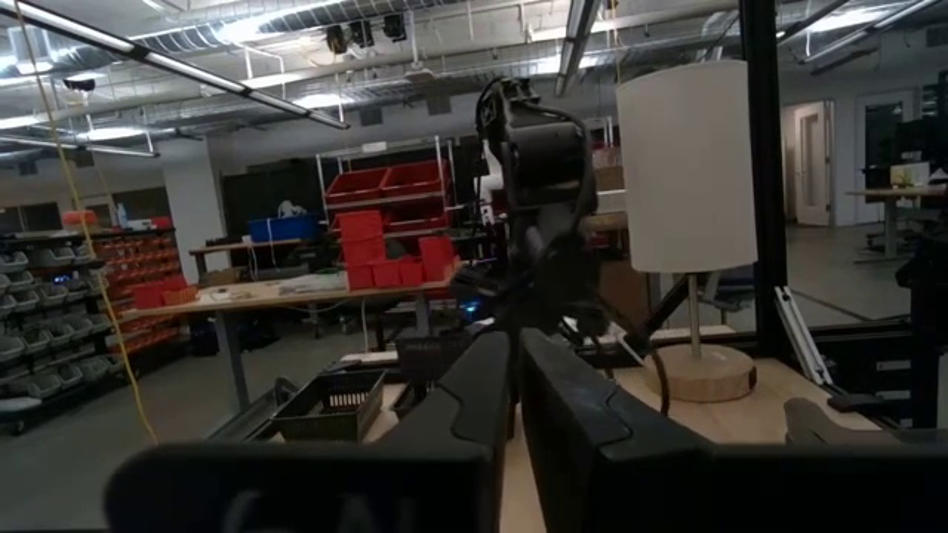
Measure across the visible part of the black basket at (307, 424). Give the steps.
Actual size ≈ 13.8 cm
Opposite edges: (283, 406), (379, 406)
Size in pixels = 379 − 283 = 96 px
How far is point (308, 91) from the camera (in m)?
4.67
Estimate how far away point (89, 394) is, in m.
3.46
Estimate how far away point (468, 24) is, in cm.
411.4
